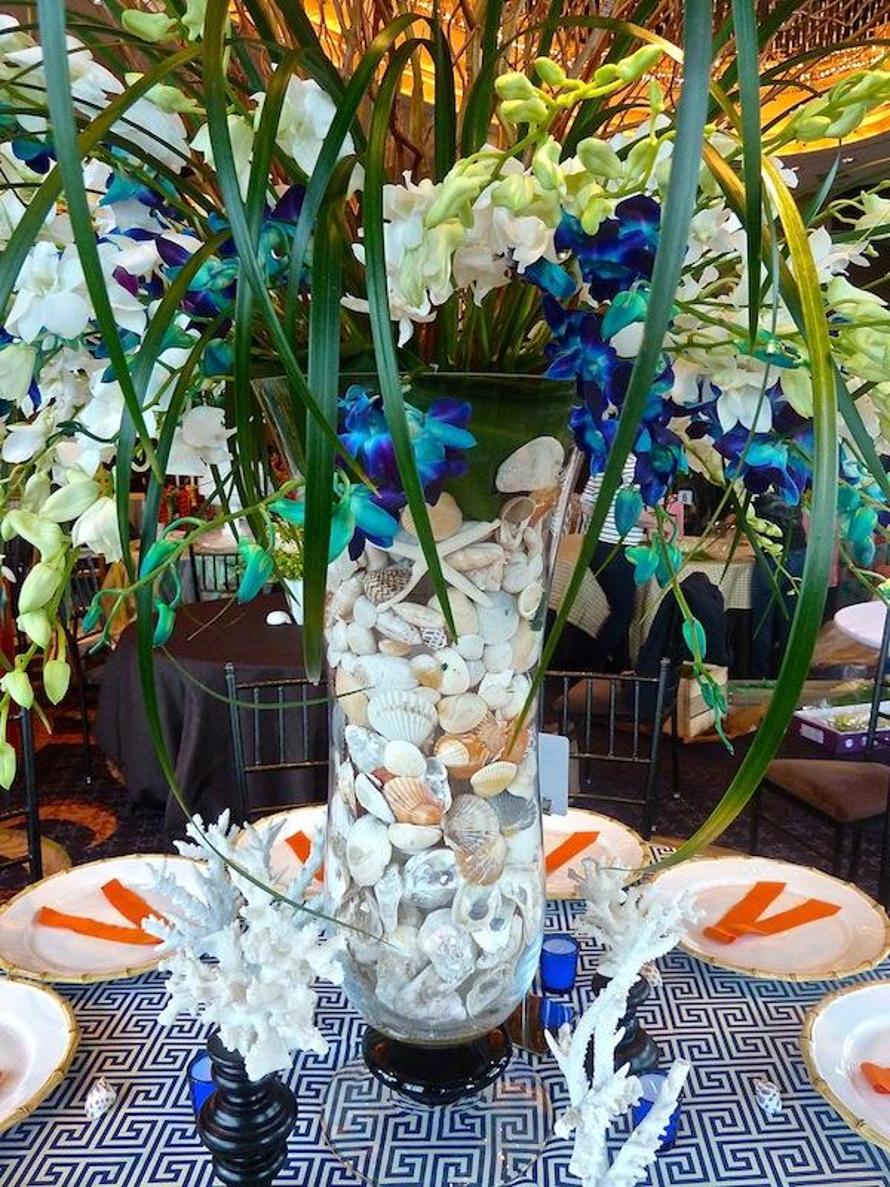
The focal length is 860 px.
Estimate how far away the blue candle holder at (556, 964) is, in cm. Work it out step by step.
Edges: (561, 934), (555, 995)
Physical size ~ 8.0 cm
Apparent size = sqrt((561 - 555)**2 + (995 - 934)**2) = 61 px
Distance = focal length * physical size / apparent size = 860 * 8.0 / 61 = 112.8 cm
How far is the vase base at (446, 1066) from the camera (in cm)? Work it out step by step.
Edges: (361, 1055), (511, 1054)
Physical size ~ 16.0 cm
Apparent size = sqrt((511 - 361)**2 + (1055 - 1054)**2) = 150 px
Distance = focal length * physical size / apparent size = 860 * 16.0 / 150 = 91.7 cm
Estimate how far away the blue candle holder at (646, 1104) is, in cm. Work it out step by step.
Edges: (647, 1072), (669, 1149)
Physical size ~ 8.2 cm
Apparent size = sqrt((669 - 647)**2 + (1149 - 1072)**2) = 80 px
Distance = focal length * physical size / apparent size = 860 * 8.2 / 80 = 88.1 cm
